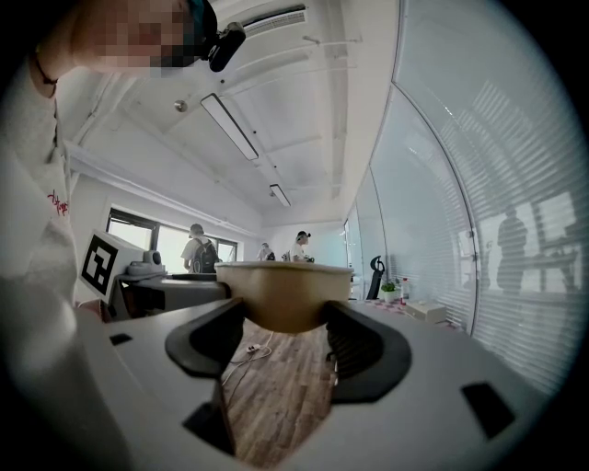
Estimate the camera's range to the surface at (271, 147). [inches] 103.3 inches
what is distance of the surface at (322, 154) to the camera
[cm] 286.4 centimetres
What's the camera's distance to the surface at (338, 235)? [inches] 178.1 inches
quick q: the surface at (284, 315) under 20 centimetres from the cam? yes
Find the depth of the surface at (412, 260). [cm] 90.6 centimetres
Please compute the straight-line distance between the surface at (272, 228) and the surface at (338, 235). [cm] 237.5 centimetres
